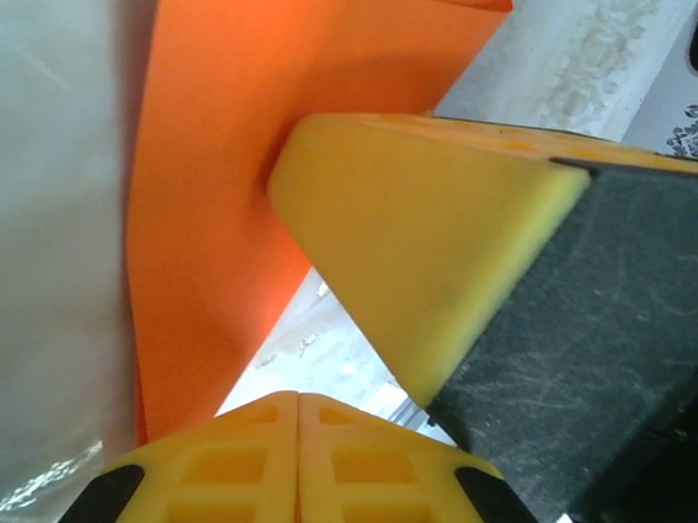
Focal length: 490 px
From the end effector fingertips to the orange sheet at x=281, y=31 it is 6.9 centimeters.
